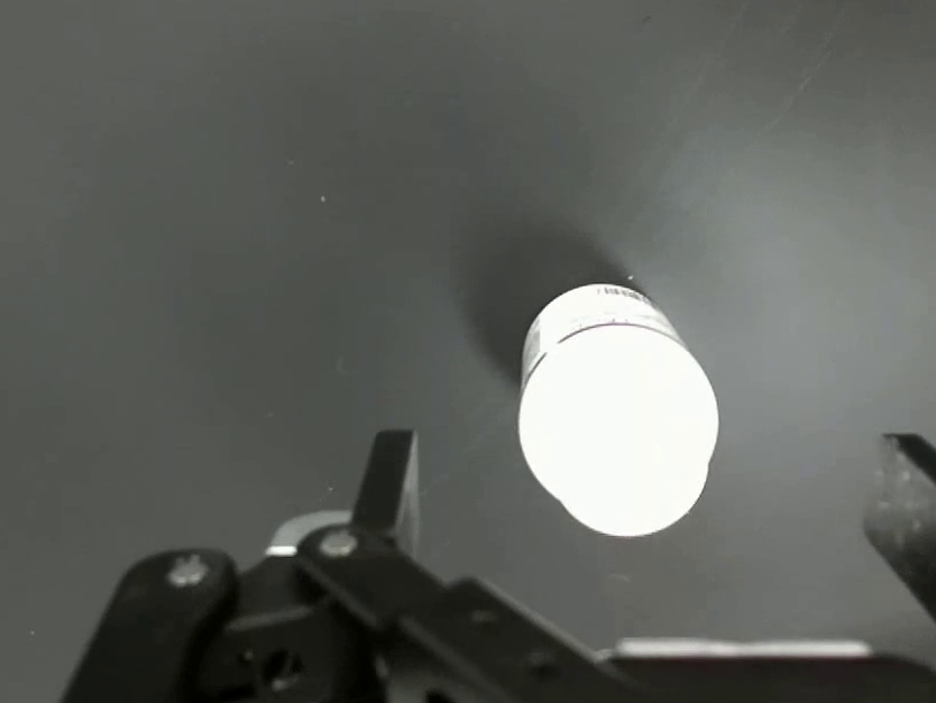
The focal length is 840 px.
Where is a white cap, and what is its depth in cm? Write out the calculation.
Pixel: (616, 420)
Edges: (596, 530), (636, 324)
Apparent size = sqrt((636 - 596)**2 + (530 - 324)**2) = 210 px
Real size ~ 5.3 cm
Distance from the camera = focal length * real size / apparent size = 840 * 5.3 / 210 = 21.2 cm
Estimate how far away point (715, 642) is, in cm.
34.5
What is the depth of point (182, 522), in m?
0.34
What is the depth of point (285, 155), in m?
0.29
